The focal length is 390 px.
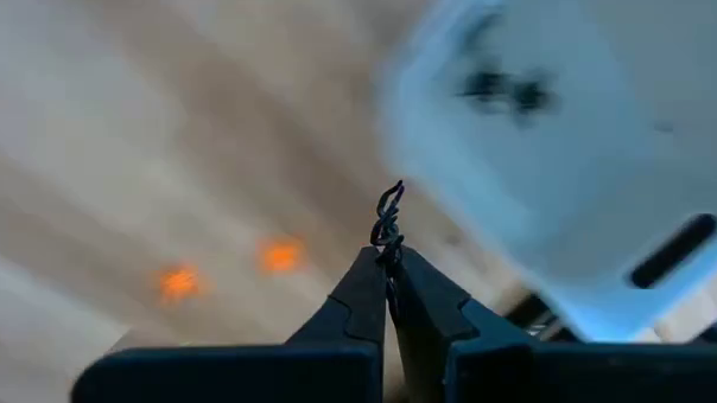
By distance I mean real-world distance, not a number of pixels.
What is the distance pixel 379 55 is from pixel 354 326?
17.0cm

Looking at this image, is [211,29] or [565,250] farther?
[565,250]

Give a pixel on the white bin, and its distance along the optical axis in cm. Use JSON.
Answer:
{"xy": [564, 128], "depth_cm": 24.3}

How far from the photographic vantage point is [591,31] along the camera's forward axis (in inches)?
8.66

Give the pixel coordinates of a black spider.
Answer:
[387,217]

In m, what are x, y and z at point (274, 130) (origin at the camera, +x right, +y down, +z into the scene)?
(-0.045, -0.038, 0.206)

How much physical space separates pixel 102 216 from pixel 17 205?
3.8 cm

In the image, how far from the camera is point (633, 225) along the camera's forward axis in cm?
24.0

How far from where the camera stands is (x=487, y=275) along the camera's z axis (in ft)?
0.926

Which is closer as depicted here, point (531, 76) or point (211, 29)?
point (211, 29)

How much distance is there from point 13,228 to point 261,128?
5.40 inches

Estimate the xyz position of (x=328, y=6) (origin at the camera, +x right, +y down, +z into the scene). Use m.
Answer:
(-0.015, -0.096, 0.187)

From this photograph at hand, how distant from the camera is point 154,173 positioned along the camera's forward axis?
201 millimetres

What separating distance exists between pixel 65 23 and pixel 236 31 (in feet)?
0.237

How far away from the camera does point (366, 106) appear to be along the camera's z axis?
212mm

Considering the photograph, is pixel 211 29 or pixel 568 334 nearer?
pixel 211 29

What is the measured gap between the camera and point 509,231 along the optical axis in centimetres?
26.8

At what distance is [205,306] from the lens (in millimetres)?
239

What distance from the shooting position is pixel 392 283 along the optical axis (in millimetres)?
89
